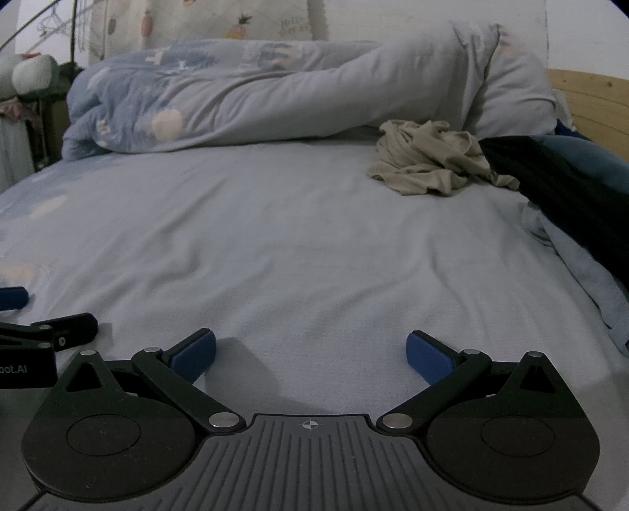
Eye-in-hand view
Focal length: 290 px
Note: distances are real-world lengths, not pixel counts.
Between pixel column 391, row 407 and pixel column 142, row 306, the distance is 15.2 centimeters.
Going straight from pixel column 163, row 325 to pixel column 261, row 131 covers 45.8 centimeters.
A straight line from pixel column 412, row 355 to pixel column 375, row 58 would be 56.5 centimeters long.
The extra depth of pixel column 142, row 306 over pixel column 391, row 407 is 4.5 centimeters.
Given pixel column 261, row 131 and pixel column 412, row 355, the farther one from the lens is pixel column 261, row 131.
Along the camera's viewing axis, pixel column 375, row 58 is 46.9 centimeters out.
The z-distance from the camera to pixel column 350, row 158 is 45.2 centimeters.
